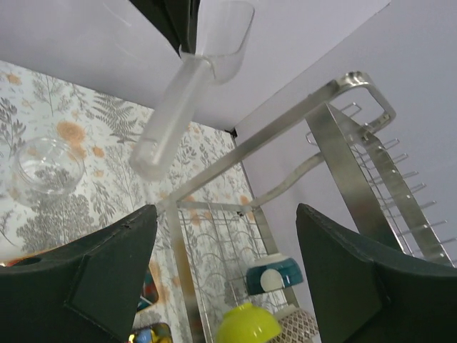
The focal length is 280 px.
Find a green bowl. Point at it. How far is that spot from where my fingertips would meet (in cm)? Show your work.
Where the fingertips would meet: at (226, 210), depth ≈ 14.9 cm
Green bowl: at (248, 323), depth ≈ 41.5 cm
Ahead = object depth - fingertip depth = 41.5 - 14.9 = 26.6 cm
Right of the fingertips ≈ 3.0 cm
Down from the fingertips ≈ 20.2 cm
Total distance = sqrt(ahead^2 + right^2 + down^2) = sqrt(26.6^2 + 3.0^2 + 20.2^2) = 33.5 cm
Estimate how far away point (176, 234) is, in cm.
46.7
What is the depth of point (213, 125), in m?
0.88
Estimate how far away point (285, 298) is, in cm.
61.4
